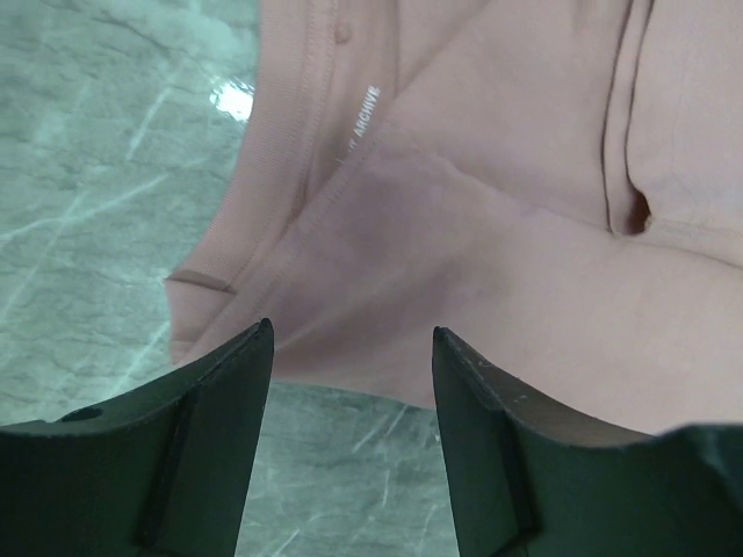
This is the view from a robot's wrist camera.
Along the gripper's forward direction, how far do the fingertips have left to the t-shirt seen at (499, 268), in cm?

4

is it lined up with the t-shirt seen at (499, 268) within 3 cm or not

no

